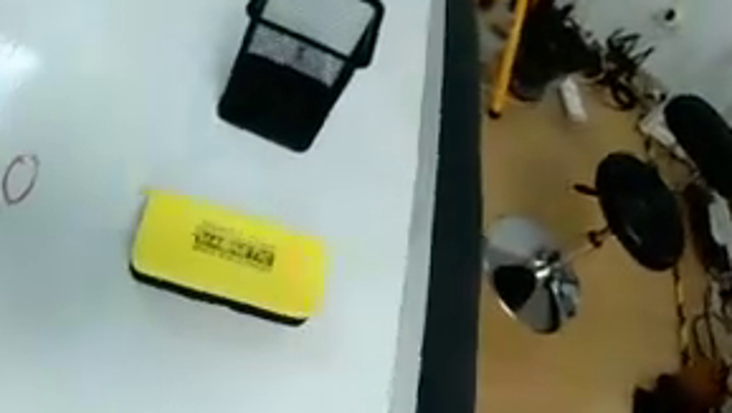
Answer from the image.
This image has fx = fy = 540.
Along the camera's viewing axis, the yellow eraser at (203, 249) is 11.1in out.
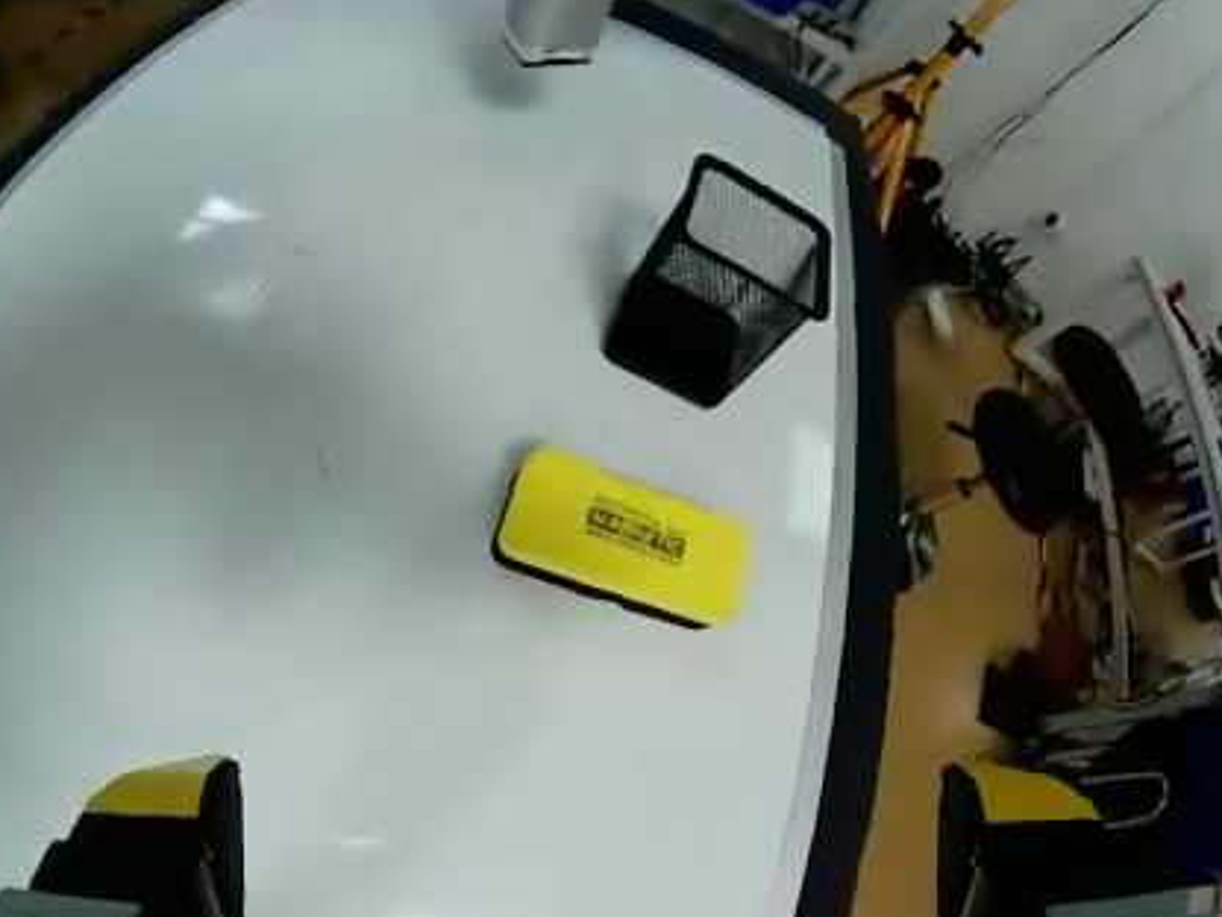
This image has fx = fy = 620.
Along the camera's viewing axis, the yellow eraser is 10.3in out.
